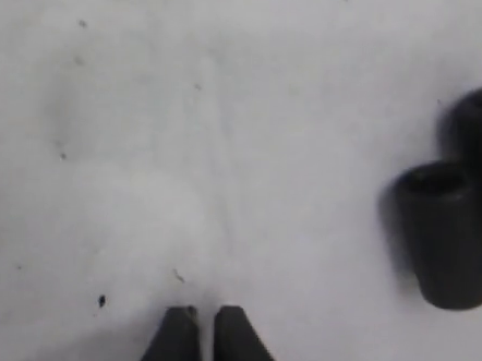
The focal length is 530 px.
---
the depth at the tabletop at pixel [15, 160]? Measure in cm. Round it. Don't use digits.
Eleven centimetres.
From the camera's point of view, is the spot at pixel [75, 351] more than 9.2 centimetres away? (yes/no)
Yes.
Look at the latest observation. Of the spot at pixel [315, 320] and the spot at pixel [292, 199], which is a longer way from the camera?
The spot at pixel [315, 320].
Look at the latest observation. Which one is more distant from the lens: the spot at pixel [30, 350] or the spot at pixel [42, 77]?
The spot at pixel [30, 350].
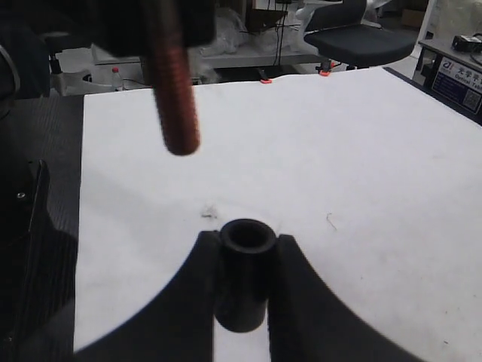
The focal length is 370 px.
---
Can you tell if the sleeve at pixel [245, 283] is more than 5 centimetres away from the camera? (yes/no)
Yes.
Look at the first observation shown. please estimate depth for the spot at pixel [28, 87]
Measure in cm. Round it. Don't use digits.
Eleven centimetres.
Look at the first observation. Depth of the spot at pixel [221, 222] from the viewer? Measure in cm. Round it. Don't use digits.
Thirteen centimetres.
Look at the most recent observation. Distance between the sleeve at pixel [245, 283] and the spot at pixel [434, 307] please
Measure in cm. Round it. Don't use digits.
Twenty-seven centimetres.
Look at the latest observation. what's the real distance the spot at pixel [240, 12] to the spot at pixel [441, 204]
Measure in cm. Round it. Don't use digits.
Two hundred thirty-nine centimetres.
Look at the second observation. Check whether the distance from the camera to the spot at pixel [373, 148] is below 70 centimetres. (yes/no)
Yes.
